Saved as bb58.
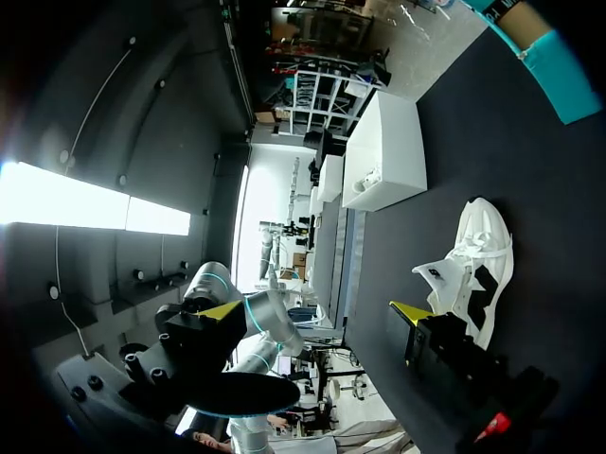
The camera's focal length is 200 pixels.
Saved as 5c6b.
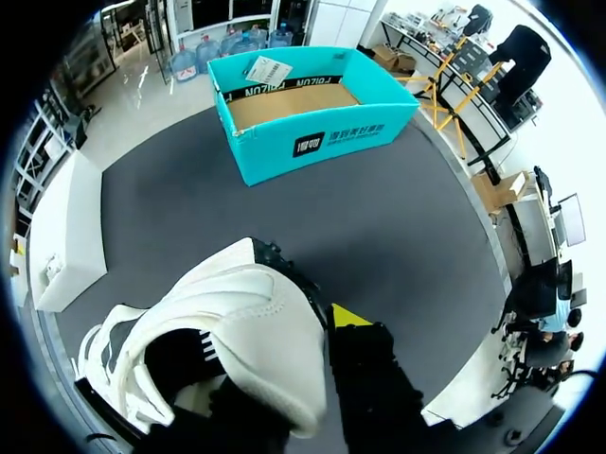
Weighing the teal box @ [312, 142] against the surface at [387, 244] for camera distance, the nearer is the teal box @ [312, 142].
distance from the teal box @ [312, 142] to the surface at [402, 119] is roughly 0.8 feet
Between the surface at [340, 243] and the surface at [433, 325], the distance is 1.0 feet.
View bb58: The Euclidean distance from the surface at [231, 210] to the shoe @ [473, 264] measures 16.1 feet.
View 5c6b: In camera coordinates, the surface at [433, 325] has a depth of 1.2 feet.
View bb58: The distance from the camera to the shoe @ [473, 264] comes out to 0.7 feet.
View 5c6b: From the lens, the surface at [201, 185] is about 1.2 feet away.
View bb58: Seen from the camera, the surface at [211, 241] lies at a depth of 14.4 feet.
